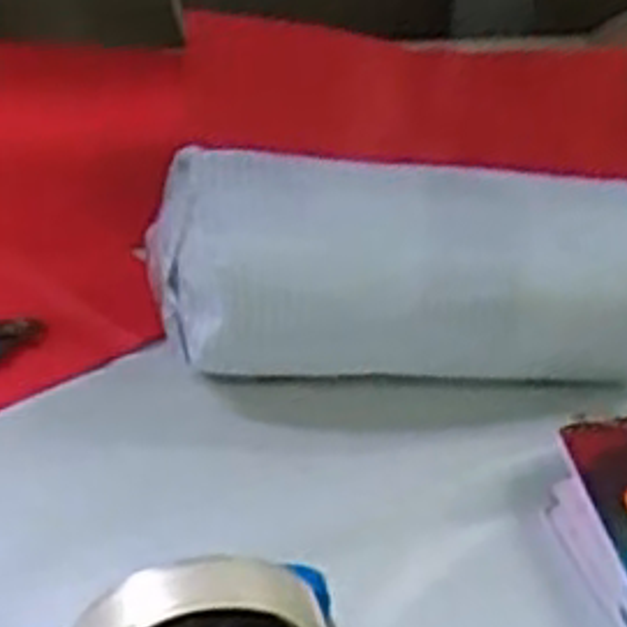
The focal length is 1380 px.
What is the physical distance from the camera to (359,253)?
2.124 feet

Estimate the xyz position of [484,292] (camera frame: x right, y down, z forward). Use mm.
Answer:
(81, -10, 659)

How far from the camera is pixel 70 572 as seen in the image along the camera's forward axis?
1.920ft

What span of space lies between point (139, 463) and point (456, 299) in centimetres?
16.7

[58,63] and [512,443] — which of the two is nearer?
[512,443]

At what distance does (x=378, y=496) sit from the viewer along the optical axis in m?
0.629

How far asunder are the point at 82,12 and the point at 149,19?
5.0cm

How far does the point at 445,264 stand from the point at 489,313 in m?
0.033

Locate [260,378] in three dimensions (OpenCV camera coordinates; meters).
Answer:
(-0.026, 0.031, 0.669)

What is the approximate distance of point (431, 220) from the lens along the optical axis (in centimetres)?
66.0

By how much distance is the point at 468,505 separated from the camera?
63.4 cm

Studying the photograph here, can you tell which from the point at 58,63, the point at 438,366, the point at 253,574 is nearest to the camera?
the point at 253,574

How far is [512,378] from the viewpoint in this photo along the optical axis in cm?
69.2

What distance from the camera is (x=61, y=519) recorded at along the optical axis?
1.978ft

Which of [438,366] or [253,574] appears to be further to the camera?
[438,366]

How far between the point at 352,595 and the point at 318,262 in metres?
0.158

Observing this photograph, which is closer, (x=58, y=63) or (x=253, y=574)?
(x=253, y=574)

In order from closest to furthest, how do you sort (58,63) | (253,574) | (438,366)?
(253,574) < (438,366) < (58,63)

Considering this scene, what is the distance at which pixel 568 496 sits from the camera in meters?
0.636

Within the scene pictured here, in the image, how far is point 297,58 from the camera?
0.841 meters

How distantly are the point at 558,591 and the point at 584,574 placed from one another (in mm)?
17

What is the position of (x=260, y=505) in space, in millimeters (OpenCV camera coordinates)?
(-24, 86, 620)

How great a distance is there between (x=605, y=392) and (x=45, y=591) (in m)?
0.308
